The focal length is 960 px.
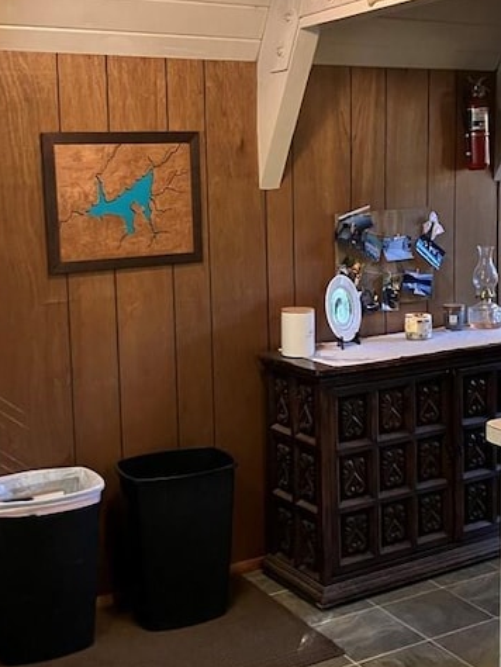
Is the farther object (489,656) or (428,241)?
(428,241)

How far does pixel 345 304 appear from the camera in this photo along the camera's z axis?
3.71 meters

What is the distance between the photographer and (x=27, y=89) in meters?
3.22

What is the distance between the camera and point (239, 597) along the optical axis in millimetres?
3584

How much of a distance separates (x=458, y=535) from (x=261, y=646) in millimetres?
1007

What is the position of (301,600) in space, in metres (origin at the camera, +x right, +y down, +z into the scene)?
(0.19, 0.98, 3.57)

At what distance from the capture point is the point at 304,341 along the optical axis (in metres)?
3.62

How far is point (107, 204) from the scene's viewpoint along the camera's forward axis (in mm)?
3393

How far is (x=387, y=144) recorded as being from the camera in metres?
3.96

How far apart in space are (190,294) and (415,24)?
4.56 feet

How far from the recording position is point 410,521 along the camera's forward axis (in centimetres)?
368

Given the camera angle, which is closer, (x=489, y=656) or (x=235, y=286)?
(x=489, y=656)

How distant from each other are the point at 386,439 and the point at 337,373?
0.36 m

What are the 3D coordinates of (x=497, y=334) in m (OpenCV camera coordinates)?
(1.01, 0.00, 3.94)

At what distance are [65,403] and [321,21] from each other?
1590mm

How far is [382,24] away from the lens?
3.72 meters

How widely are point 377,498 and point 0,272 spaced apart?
1576 millimetres

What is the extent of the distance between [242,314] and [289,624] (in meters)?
1.15

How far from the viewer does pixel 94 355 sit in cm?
345

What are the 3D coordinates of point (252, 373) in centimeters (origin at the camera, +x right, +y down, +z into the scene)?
(1, 16, 379)

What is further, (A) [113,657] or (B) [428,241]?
(B) [428,241]
